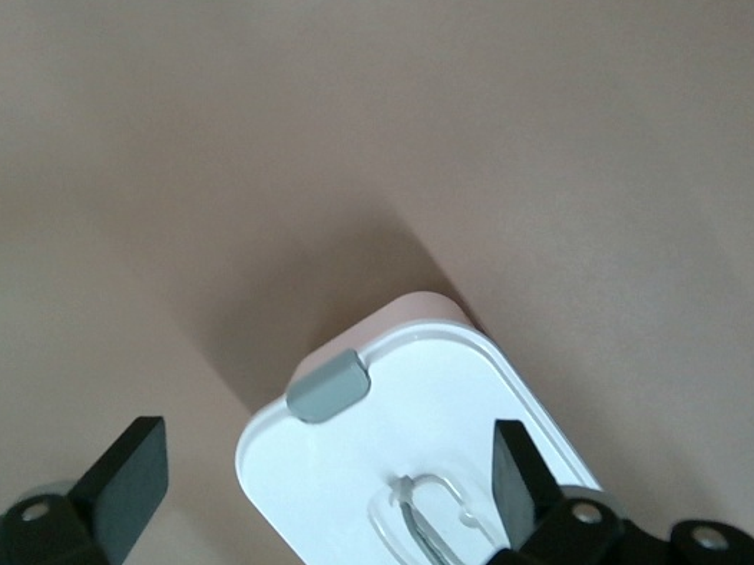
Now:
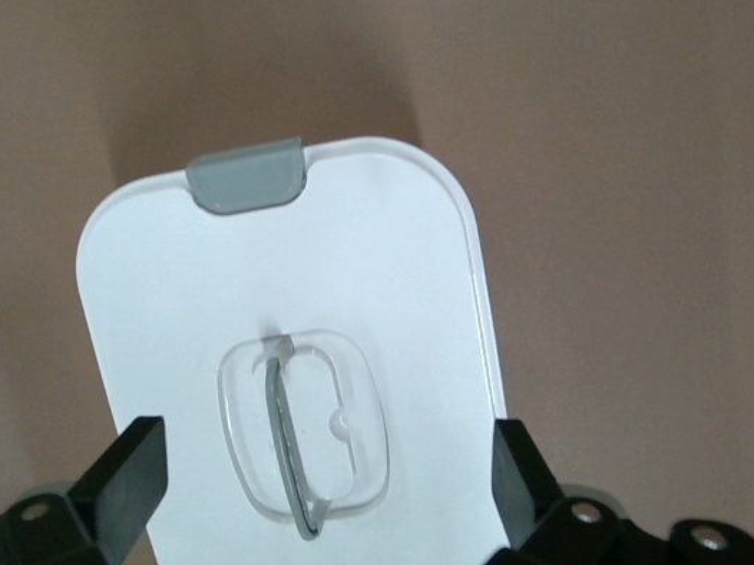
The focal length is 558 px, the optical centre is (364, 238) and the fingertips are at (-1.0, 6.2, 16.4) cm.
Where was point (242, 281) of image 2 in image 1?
[357, 455]
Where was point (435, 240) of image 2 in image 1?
[478, 380]
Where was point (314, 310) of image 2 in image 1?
[415, 453]
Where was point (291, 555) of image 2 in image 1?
out of view
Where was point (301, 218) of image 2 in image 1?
[378, 402]
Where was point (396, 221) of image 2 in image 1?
[445, 379]
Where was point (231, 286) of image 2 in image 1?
[351, 461]
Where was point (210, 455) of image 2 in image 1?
out of view
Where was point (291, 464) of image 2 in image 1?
[445, 562]
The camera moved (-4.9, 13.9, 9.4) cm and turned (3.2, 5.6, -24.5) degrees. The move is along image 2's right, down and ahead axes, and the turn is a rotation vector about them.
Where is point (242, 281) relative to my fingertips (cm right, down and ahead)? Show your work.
Match in image 1: (357, 455)
Lens distortion: small
With the camera's turn undone = (357, 455) rotated by (-3.2, -5.6, 24.5) degrees = (203, 459)
Shift in y = 459 − 281 = 178 px
Pixels from centre = 459 − 238 = 221 px
Depth = (focal length × move down − pixels from centre × move ahead) / shift = (558 × 13.9 − 221 × 9.4) / 178 = (7756.2 − 2077.4) / 178 = 5678.8 / 178 = 31.9 cm
Right of the camera = (x − centre x) × depth / focal length = (242 − 364) × 31.9 / 558 = -7.0 cm
Down from the camera = (y − centre y) × depth / focal length = (281 − 238) × 31.9 / 558 = 2.5 cm
From the fingertips = (right, down, depth) − fingertips = (-7.0, 2.5, 31.9) − (-1.0, 6.2, 16.4) = (-6.0, -3.7, 15.5) cm
Would the fingertips close on that exact spot? no
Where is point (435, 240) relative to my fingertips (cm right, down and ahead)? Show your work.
Match in image 1: (478, 380)
Lens distortion: small
With the camera's turn undone = (478, 380) rotated by (-3.2, -5.6, 24.5) degrees = (349, 435)
Shift in y = 435 − 240 = 195 px
Pixels from centre = 435 − 238 = 197 px
Depth = (focal length × move down − pixels from centre × move ahead) / shift = (558 × 13.9 − 197 × 9.4) / 195 = (7756.2 − 1851.8) / 195 = 5904.4 / 195 = 30.3 cm
Right of the camera = (x − centre x) × depth / focal length = (435 − 364) × 30.3 / 558 = 3.9 cm
Down from the camera = (y − centre y) × depth / focal length = (240 − 238) × 30.3 / 558 = 0.1 cm
From the fingertips = (right, down, depth) − fingertips = (3.9, 0.1, 30.3) − (-1.0, 6.2, 16.4) = (4.9, -6.1, 13.9) cm
Would the fingertips close on that exact spot? no
